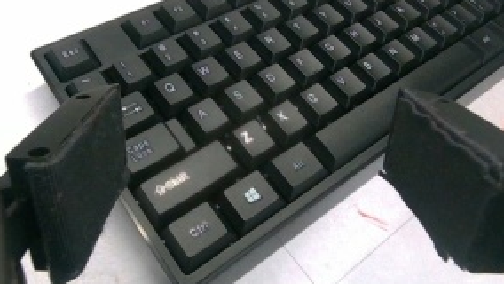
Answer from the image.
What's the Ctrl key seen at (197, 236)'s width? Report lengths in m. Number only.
0.02
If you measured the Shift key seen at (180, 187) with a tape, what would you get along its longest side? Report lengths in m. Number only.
0.04
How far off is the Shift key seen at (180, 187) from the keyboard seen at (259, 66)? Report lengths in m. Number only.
0.07
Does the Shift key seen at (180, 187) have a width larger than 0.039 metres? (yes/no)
No.
